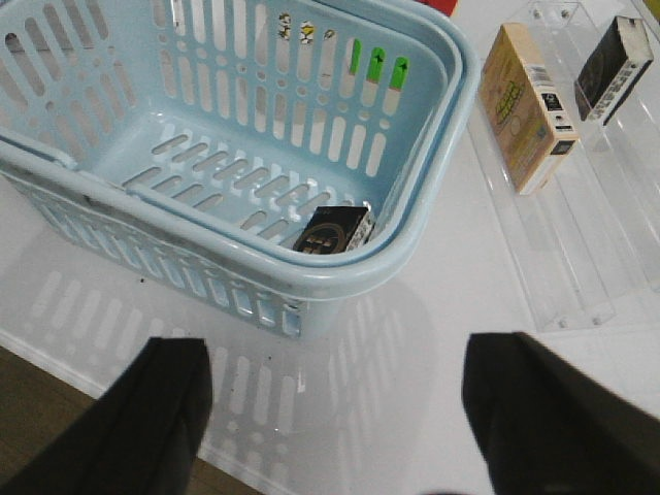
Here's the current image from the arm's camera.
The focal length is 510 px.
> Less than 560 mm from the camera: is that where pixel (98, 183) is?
yes
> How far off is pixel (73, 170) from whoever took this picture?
I'd estimate 260 mm.
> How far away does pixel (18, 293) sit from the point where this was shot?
Close to 409 mm.
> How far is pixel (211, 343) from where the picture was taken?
Estimated at 403 mm.
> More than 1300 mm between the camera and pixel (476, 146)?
no
